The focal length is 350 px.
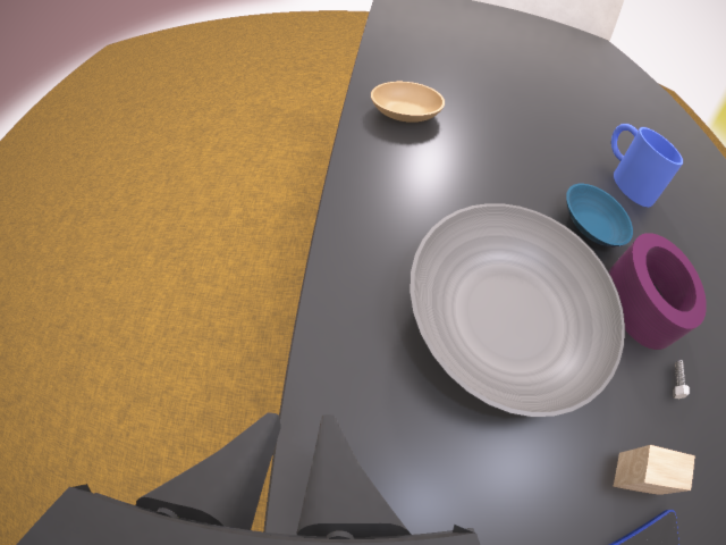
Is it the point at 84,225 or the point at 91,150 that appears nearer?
the point at 84,225

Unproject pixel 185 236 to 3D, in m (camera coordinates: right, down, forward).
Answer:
(-0.798, -0.161, 1.417)

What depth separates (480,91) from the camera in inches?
19.69

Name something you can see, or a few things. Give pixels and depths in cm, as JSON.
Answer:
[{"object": "bolt", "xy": [680, 386], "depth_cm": 21.9}, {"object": "mug", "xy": [644, 165], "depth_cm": 33.2}, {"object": "bowl", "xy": [517, 309], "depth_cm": 27.5}, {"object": "block", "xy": [655, 470], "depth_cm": 16.1}]

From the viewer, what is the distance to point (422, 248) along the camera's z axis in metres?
0.26

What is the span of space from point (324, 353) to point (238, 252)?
122.7 centimetres

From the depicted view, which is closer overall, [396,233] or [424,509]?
[424,509]

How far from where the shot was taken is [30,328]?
110.9cm

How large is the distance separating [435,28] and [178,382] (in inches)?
52.54

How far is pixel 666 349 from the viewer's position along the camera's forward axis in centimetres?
25.4

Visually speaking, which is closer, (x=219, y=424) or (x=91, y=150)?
(x=219, y=424)

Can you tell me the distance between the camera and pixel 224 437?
3.186 feet

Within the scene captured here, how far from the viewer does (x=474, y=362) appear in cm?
24.4

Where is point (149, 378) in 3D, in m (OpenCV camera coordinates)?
(-0.778, 0.386, 1.058)

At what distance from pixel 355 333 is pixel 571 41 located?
1186 millimetres

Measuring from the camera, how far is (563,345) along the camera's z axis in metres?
0.26

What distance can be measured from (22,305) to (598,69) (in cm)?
255.3

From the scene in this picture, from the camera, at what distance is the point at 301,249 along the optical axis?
54.70 inches
